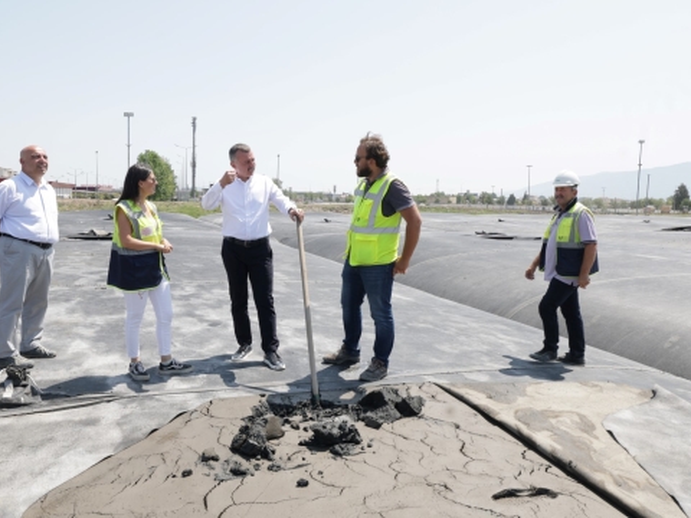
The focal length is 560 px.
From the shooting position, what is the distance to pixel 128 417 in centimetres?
334

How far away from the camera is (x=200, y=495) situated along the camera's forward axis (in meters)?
2.53

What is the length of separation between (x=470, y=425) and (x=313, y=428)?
982 mm

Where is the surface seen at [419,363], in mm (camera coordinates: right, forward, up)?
(616, 4730, -871)

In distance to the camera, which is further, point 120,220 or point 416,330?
point 416,330

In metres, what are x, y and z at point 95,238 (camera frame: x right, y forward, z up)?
(-5.86, 13.10, 0.49)

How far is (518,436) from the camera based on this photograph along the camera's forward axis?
3258 millimetres

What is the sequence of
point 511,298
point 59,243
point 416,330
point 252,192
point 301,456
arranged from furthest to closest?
1. point 59,243
2. point 511,298
3. point 416,330
4. point 252,192
5. point 301,456

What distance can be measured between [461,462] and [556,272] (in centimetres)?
252

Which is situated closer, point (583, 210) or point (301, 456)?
point (301, 456)

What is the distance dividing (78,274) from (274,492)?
6.46 meters

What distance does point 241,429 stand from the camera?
10.1 ft

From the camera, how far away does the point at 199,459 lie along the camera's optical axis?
286cm

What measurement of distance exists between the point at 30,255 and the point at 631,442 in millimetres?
4274

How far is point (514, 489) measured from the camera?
2654 mm

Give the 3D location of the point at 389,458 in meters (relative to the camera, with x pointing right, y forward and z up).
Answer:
(0.23, 2.96, -1.04)

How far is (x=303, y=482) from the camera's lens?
2.64 m

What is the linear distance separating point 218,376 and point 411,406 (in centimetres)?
148

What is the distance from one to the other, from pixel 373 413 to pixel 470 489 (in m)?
0.94

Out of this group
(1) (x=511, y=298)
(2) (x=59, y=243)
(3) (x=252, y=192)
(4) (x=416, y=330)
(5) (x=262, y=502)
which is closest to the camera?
(5) (x=262, y=502)

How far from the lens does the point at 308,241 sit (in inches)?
638

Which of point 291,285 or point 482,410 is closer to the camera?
point 482,410

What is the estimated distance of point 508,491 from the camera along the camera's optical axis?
8.66ft
